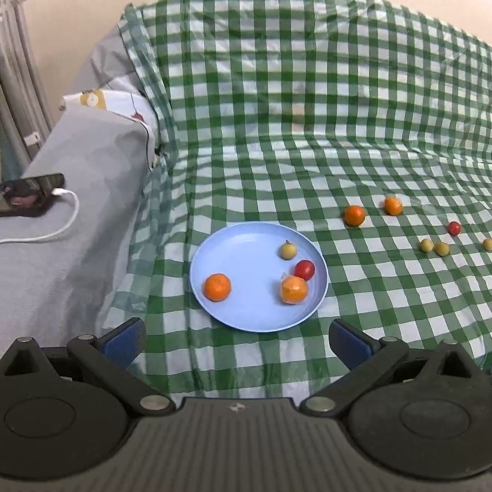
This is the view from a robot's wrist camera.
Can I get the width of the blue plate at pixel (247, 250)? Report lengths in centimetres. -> about 19.6 cm
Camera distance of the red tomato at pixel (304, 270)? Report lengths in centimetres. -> about 39.3 cm
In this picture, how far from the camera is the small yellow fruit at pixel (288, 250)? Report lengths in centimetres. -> about 42.3 cm
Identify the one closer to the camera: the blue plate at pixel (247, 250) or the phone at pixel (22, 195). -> the phone
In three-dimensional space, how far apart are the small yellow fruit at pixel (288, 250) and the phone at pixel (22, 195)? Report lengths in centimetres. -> about 39.7 cm
